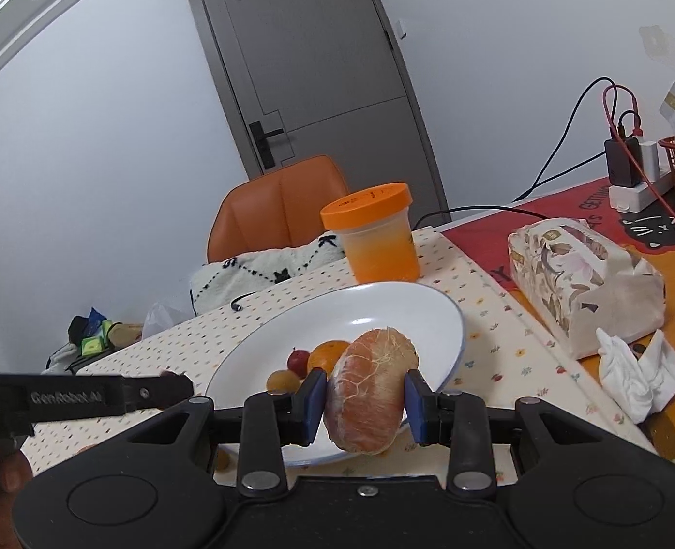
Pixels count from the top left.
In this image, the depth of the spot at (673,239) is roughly 26.4 cm.
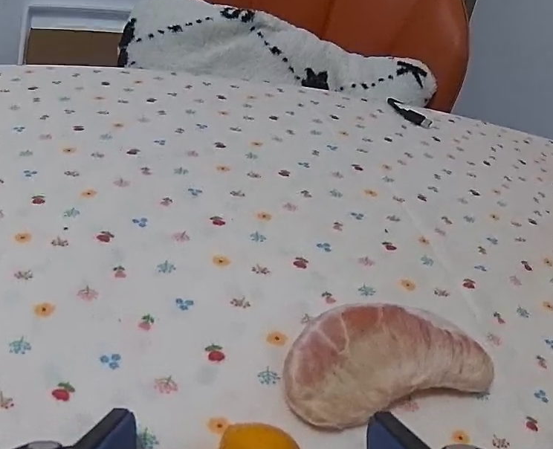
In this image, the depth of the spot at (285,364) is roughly 18.0 cm.
